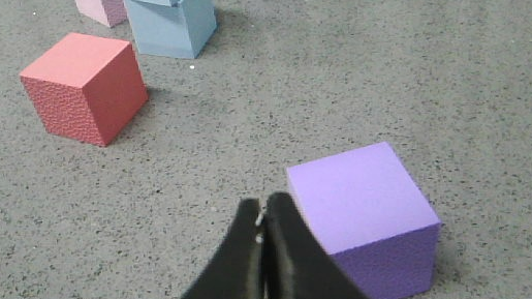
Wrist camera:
Which side of the image would the red cube at (84,86) move toward on its way to the purple cube at (357,198), the left or the right?
right

The gripper's maximum opening is 4 centimeters. Is the red cube at (84,86) narrow enough to go between the fingers?
no

In the image, should the purple cube at (357,198) move up or down to reach the red cube at (84,86)?
up

